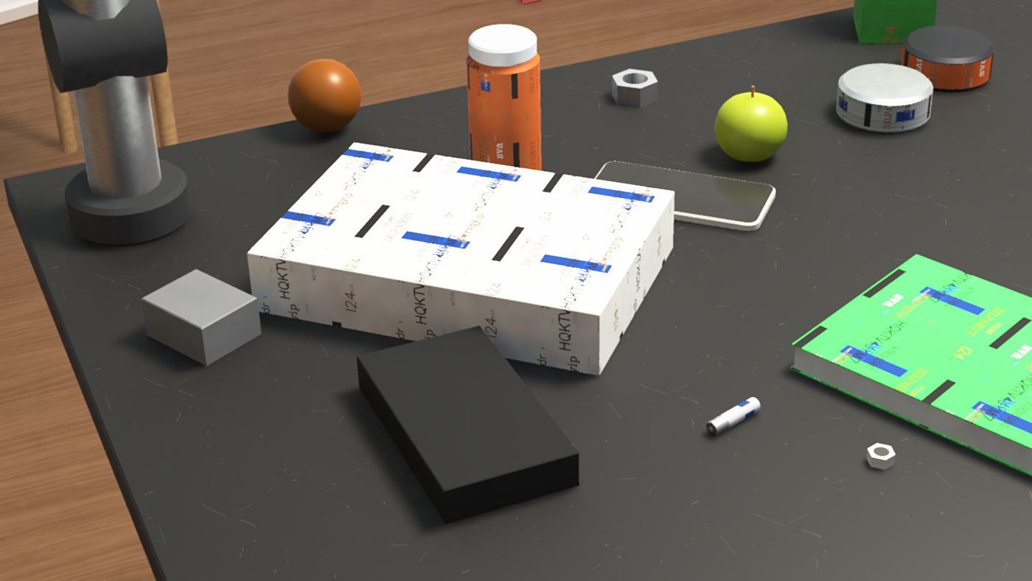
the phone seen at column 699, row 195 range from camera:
1.48 m.
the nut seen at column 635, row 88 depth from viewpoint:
1.64 m.
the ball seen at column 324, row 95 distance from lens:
1.58 m.
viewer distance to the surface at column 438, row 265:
1.31 m.
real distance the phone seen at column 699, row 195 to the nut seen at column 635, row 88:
0.19 m.
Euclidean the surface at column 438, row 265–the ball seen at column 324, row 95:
0.33 m.
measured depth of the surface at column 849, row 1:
3.64 m.
